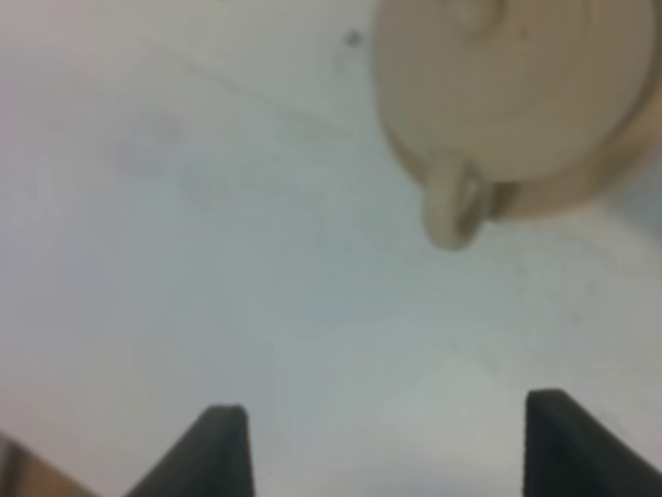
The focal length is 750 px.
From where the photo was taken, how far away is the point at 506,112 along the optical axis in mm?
244

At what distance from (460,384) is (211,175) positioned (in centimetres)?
13.9

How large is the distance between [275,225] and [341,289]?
0.040 metres

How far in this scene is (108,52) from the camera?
357mm

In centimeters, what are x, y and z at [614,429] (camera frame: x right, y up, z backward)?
(10.0, -6.4, -26.4)

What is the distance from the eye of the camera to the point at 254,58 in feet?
1.043

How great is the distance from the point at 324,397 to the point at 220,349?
0.173 feet

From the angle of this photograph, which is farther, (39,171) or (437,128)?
(39,171)

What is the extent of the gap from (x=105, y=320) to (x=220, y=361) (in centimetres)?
6.4

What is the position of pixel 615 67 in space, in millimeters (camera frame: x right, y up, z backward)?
(91, 58, -237)

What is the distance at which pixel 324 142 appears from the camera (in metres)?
0.304

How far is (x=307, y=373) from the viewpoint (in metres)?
0.311

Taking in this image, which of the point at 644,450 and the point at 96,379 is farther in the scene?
the point at 96,379

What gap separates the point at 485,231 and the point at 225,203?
0.373 ft

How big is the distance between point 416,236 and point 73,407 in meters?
0.188

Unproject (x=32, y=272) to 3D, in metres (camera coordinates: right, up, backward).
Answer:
(-0.145, -0.012, -0.373)

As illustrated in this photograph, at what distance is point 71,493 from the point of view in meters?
0.361

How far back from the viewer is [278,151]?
0.312 m

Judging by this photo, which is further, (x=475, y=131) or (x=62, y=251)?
(x=62, y=251)

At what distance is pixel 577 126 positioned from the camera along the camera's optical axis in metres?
0.240

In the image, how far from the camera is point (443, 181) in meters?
0.251
